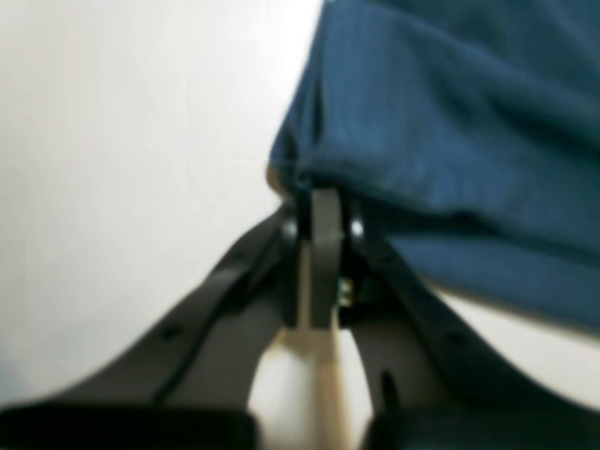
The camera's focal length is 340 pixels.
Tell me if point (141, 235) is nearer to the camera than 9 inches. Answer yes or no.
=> Yes
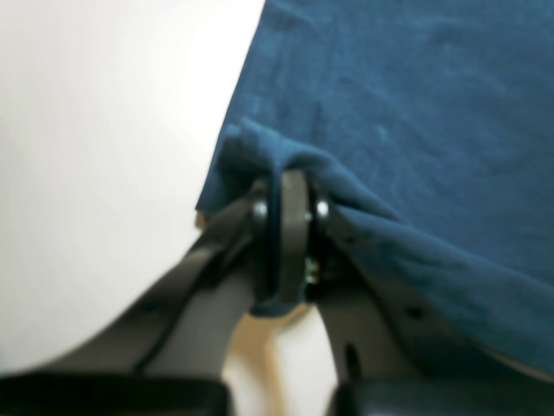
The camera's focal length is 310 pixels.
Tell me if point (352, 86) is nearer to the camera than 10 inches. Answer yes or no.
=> Yes
